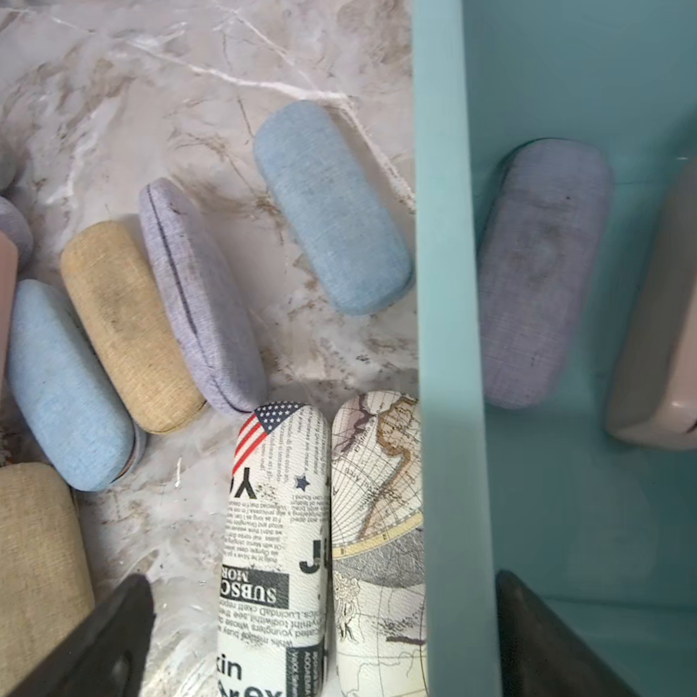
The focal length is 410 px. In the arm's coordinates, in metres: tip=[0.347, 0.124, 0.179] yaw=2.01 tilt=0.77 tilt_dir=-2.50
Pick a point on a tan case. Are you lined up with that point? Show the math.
Tan case: pixel (691, 368)
Going straight down, the gripper lands at: (366, 538)
Error right in the picture ≈ 0.145 m
Error up in the picture ≈ 0.070 m
Picture right, in the arm's axes = (cos(yaw), sin(yaw)) = (cos(2.01), sin(2.01)) = (-0.425, 0.905)
Picture up, in the arm's axes = (-sin(yaw), cos(yaw)) = (-0.905, -0.425)
Move = error right · picture right + error up · picture up = 0.145 · (-0.425, 0.905) + 0.070 · (-0.905, -0.425) = (-0.125, 0.101) m
Goal = tip + move = (0.347, 0.124) + (-0.125, 0.101) = (0.222, 0.225) m
Length of the move = √((-0.125)² + 0.101²) = 0.161 m
Lined up (within 0.02 m)? 0.161 ≥ 0.02, so no
